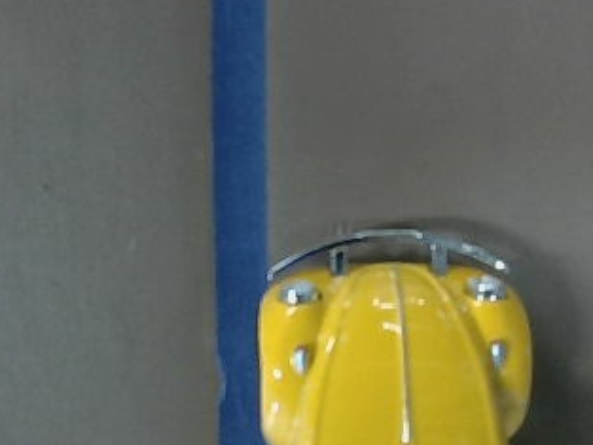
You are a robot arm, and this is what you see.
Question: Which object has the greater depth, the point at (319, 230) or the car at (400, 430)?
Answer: point at (319, 230)

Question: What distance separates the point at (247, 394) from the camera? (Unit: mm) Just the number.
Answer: 173

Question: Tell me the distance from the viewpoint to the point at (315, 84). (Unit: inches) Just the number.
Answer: 6.8

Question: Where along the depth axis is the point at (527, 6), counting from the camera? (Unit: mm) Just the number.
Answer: 173

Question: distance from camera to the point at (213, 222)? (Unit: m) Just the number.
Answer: 0.172

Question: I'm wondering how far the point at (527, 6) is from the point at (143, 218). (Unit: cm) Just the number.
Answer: 8.5

